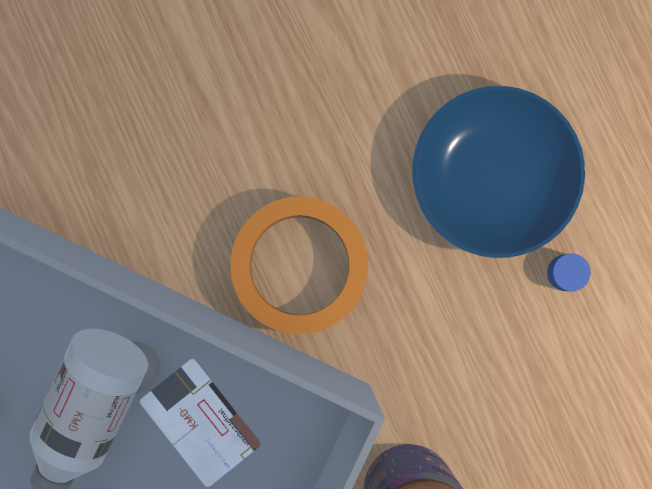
the bottle at column 85, row 407 → the bowl at column 498, row 171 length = 35.8 centimetres
real distance the spot at column 308, row 212 to the cylinder at column 569, row 272 = 20.3 centimetres
the bottle at column 85, row 407 depth from viewpoint = 74.4 centimetres
the cylinder at column 569, row 272 distance from lens = 81.7 centimetres
the bowl at column 498, row 171 depth (from camera) = 83.9 centimetres
